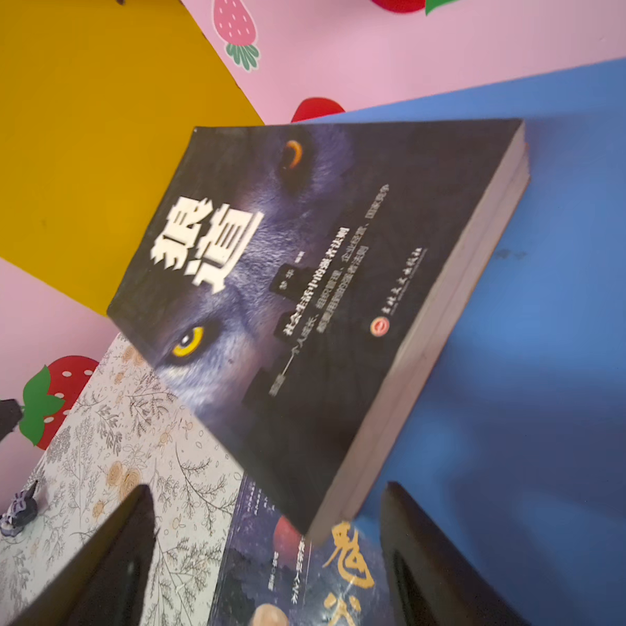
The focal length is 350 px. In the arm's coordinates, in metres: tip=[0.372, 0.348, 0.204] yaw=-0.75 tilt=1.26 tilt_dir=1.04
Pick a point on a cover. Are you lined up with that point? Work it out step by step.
Cover: pixel (326, 585)
Spot straight below the gripper: (294, 518)
Offset right in the image ≈ -0.067 m (measured parallel to the ground, though from here the point appears right of the landing spot)
Offset up in the image ≈ -0.003 m
Image right, in the arm's axes = (cos(yaw), sin(yaw)) = (cos(-0.75), sin(-0.75)) = (0.732, -0.682)
Image up, in the arm's axes = (-sin(yaw), cos(yaw)) = (0.682, 0.732)
Move = offset right × image right + offset up × image up = -0.067 × (0.732, -0.682) + (-0.003) × (0.682, 0.732) = (-0.051, 0.043) m
New position = tip + move = (0.372, 0.348) + (-0.051, 0.043) = (0.321, 0.391) m
Distance to move = √((-0.051)² + 0.043²) = 0.067 m
Lined up (within 0.02 m)? 0.067 ≥ 0.02, so no
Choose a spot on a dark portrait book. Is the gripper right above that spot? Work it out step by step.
Dark portrait book: pixel (319, 244)
Spot straight below the gripper: (294, 518)
Offset right in the image ≈ 0.024 m
Offset up in the image ≈ 0.091 m
Image right, in the arm's axes = (cos(yaw), sin(yaw)) = (cos(-0.75), sin(-0.75)) = (0.732, -0.682)
Image up, in the arm's axes = (-sin(yaw), cos(yaw)) = (0.682, 0.732)
Move = offset right × image right + offset up × image up = 0.024 × (0.732, -0.682) + 0.091 × (0.682, 0.732) = (0.080, 0.050) m
New position = tip + move = (0.372, 0.348) + (0.080, 0.050) = (0.452, 0.398) m
Distance to move = √(0.080² + 0.050²) = 0.094 m
Lined up (within 0.02 m)? 0.094 ≥ 0.02, so no
